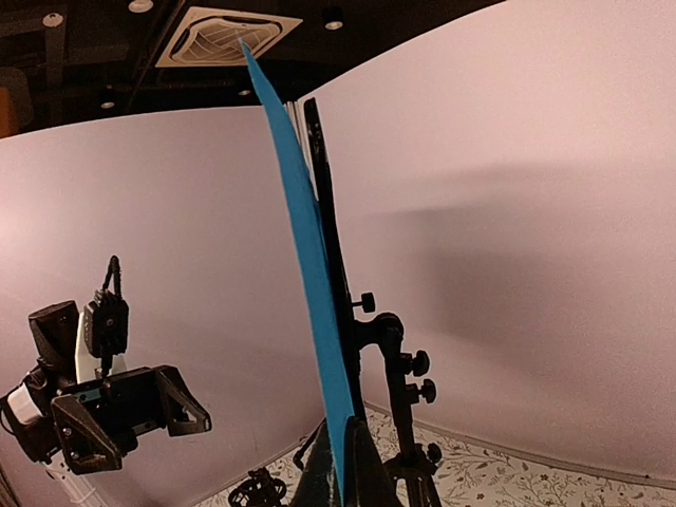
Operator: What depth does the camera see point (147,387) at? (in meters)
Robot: approximately 0.280 meters
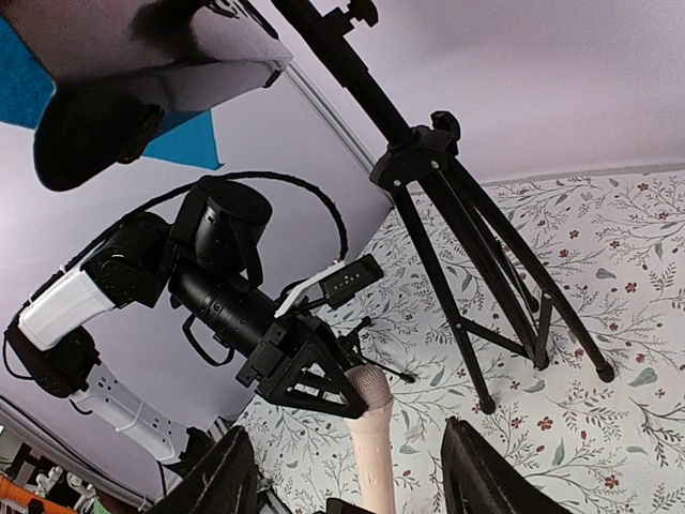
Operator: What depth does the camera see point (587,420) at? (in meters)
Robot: approximately 0.299 meters
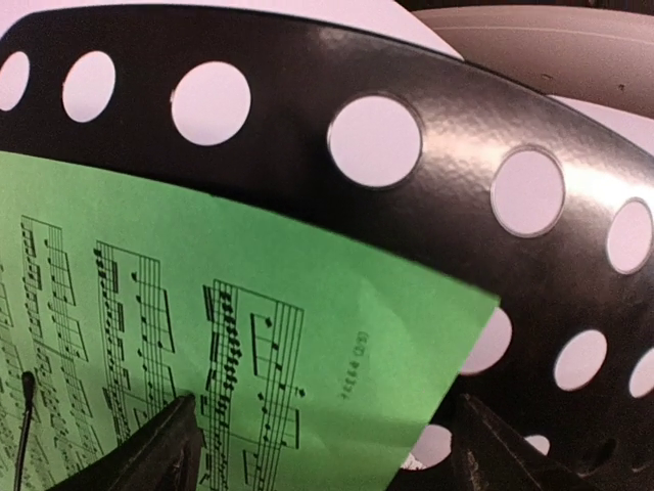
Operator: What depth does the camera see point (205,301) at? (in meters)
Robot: approximately 0.086 meters
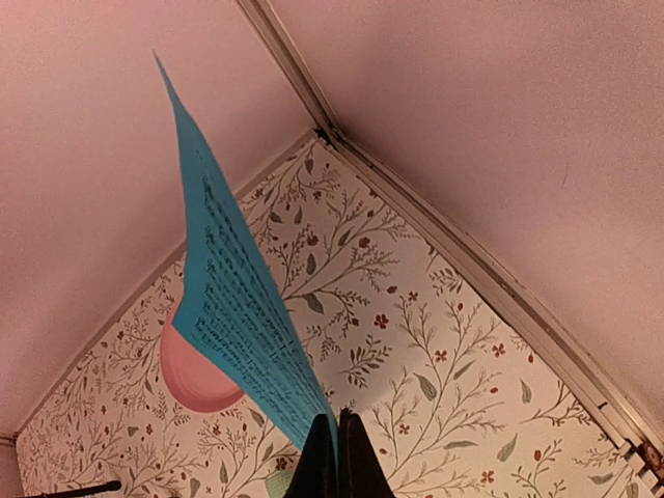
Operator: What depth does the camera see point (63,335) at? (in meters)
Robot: approximately 0.558 meters
